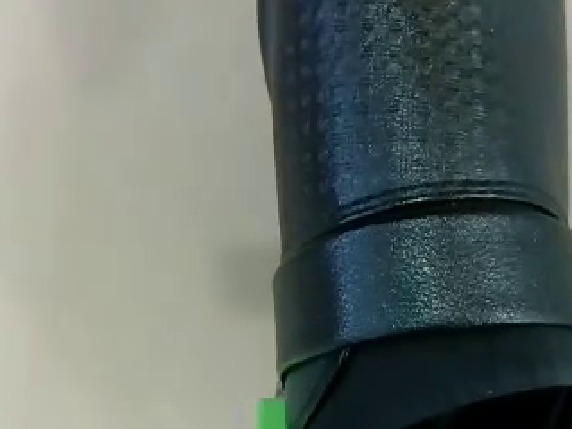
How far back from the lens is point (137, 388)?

approximately 0.269 m

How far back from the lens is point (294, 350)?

approximately 0.119 m

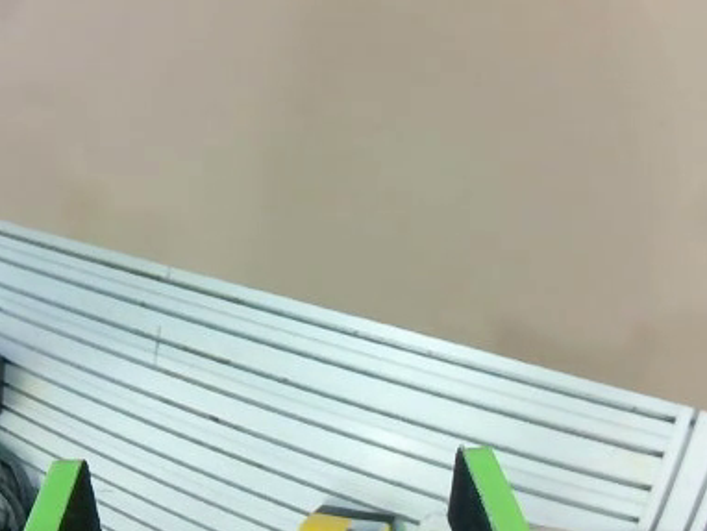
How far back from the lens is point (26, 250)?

approximately 0.688 m

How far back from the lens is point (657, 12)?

approximately 0.342 m

